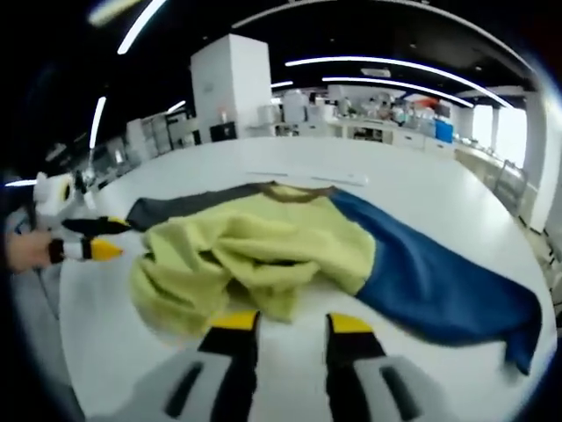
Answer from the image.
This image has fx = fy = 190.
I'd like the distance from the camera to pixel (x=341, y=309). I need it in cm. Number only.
13.8

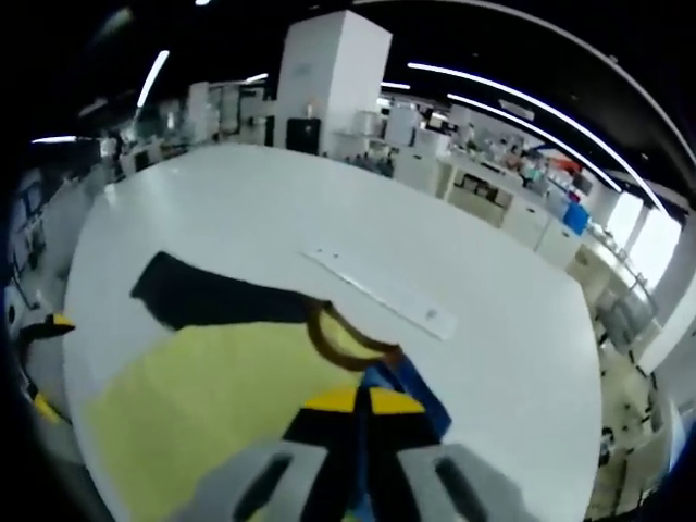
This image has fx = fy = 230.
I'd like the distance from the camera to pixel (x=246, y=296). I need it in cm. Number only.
32.0

